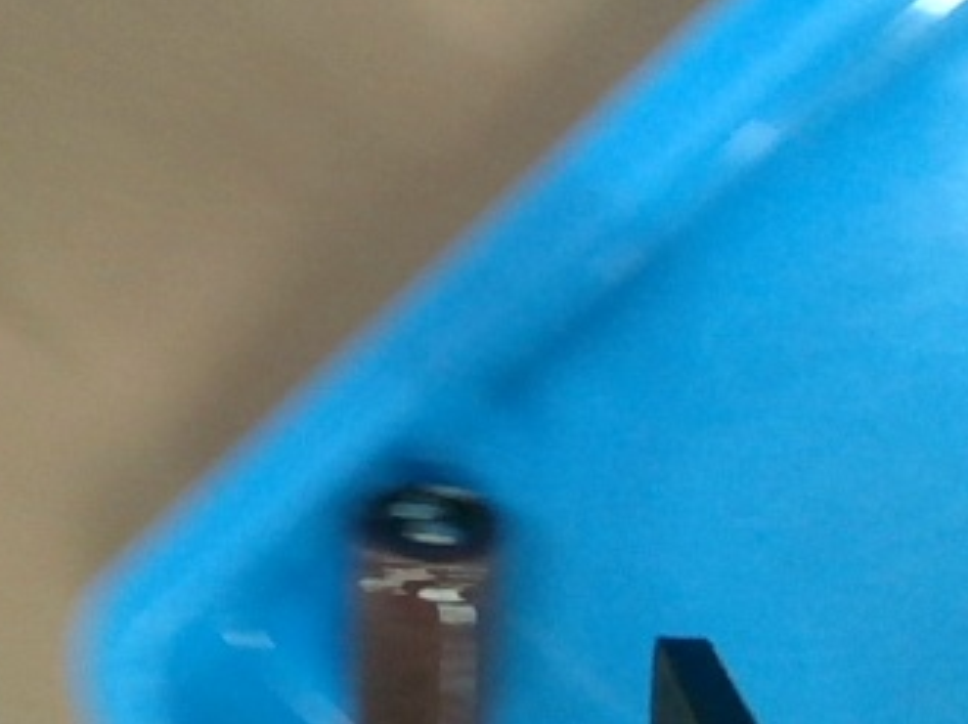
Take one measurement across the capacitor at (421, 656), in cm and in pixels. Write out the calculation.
Real size ≈ 2.3 cm
Edges: (353, 656), (485, 656)
Apparent size = 485 − 353 = 132 px
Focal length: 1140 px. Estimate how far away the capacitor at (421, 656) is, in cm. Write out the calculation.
Distance = focal length × real size ÷ apparent size = 1140 × 2.3 ÷ 132 = 19.9 cm
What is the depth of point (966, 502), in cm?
20.3
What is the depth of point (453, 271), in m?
0.184
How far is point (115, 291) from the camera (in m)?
0.239
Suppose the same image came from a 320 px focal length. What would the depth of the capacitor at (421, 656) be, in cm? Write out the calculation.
Distance = focal length × real size ÷ apparent size = 320 × 2.3 ÷ 132 = 5.6 cm
